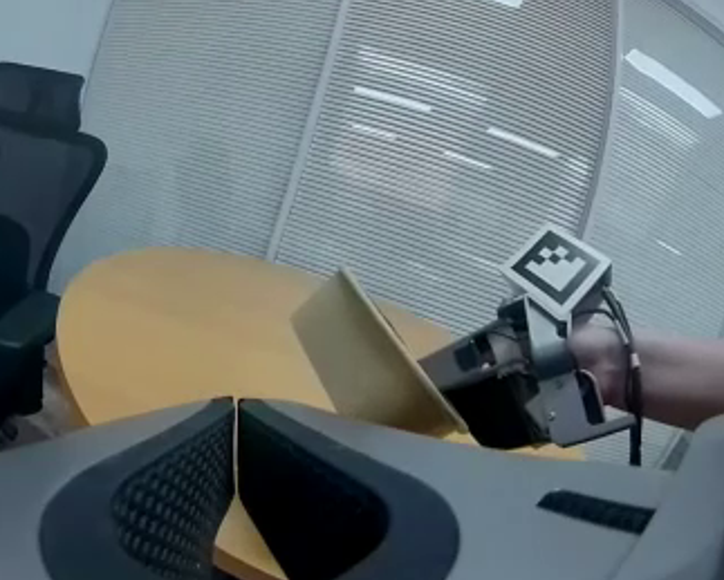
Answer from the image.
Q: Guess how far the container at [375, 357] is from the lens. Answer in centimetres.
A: 19cm.
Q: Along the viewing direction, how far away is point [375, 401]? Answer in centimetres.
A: 19cm.
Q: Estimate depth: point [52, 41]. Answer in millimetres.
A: 817mm.
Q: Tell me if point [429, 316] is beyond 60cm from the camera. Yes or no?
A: Yes.
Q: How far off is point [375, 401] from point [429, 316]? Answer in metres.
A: 1.23m.
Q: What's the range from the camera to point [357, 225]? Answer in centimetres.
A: 131cm.
